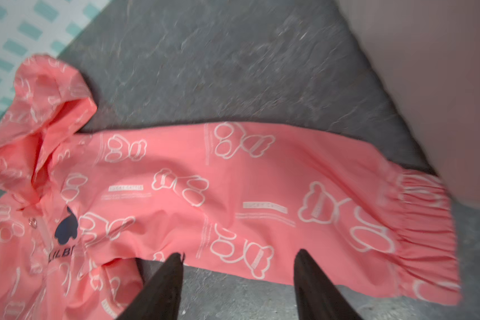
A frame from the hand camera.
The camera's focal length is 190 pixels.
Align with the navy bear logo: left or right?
left
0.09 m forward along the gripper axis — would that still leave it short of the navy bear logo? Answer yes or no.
yes
